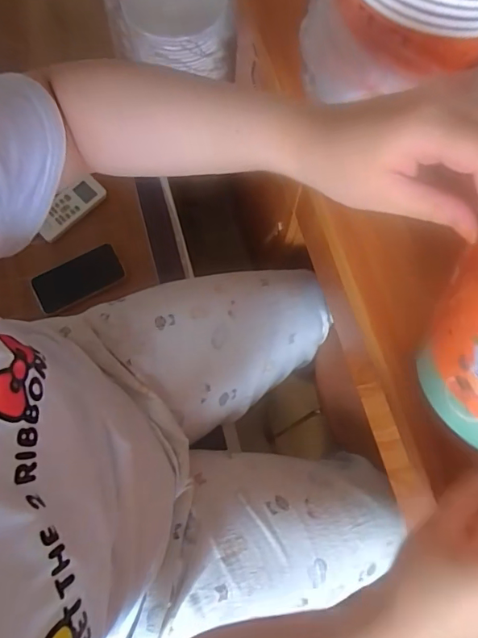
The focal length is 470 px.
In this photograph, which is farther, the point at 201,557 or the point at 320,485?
the point at 320,485

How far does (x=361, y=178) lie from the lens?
0.914 feet

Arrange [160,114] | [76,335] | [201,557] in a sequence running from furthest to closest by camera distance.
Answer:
[76,335]
[201,557]
[160,114]

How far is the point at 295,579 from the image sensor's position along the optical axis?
518mm

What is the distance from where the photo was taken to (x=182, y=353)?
58.2 cm

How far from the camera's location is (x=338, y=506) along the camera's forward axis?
22.04 inches

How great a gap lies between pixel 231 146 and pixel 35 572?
0.306 meters

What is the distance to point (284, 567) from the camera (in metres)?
0.518

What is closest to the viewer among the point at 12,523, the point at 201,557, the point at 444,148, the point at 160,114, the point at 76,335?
the point at 444,148

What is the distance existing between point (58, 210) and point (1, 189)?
1.598 ft

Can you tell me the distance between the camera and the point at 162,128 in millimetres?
352

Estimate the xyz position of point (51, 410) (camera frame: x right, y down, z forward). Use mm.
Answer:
(-144, 70, 357)

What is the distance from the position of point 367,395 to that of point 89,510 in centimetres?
31.8

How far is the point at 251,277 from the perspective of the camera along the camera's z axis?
0.663 m

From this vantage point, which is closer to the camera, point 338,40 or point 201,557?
point 338,40

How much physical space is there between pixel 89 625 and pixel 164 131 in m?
0.356

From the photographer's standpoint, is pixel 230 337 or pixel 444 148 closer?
pixel 444 148

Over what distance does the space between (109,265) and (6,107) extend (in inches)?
17.72

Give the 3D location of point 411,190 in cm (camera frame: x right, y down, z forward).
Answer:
(9.9, -7.4, 26.8)

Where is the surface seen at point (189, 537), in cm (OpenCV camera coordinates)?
(-5.4, 24.2, 51.7)

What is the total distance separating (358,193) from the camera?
286 mm

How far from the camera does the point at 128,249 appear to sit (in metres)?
0.783

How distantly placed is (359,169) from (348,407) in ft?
1.604
